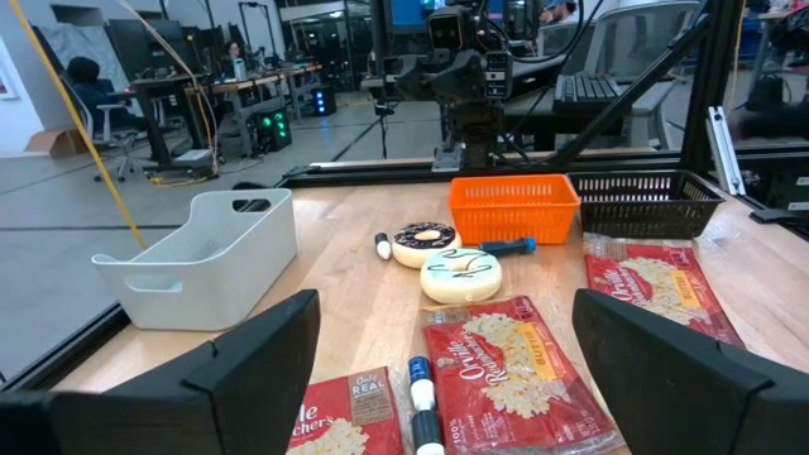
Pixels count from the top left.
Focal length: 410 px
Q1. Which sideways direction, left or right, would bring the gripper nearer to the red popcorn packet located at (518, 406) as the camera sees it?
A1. right

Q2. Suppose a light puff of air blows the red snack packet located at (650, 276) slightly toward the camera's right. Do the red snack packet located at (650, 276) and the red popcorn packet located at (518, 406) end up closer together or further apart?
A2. further apart

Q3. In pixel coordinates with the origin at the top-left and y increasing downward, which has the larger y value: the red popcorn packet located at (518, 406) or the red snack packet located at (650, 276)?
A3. the red popcorn packet

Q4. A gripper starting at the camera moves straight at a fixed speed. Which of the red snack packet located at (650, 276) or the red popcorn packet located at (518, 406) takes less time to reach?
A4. the red popcorn packet

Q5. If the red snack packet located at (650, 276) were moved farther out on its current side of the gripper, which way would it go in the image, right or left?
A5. right

